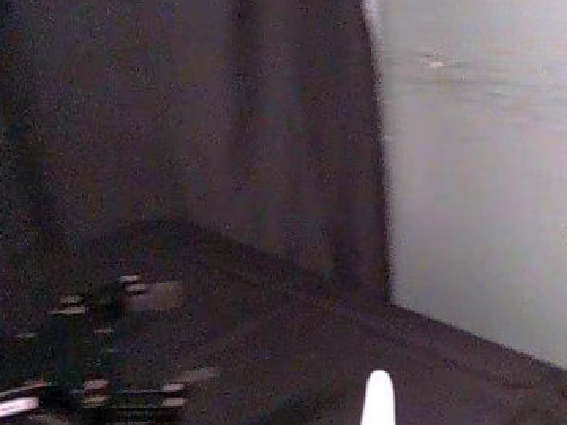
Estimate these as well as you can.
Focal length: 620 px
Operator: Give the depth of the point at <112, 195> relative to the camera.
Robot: 85.3 cm
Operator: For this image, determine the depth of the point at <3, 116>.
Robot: 74.7 cm
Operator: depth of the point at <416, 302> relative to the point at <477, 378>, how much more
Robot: 50.9 cm
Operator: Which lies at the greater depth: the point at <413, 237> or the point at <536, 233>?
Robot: The point at <413, 237>
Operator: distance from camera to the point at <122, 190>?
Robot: 85.8 cm
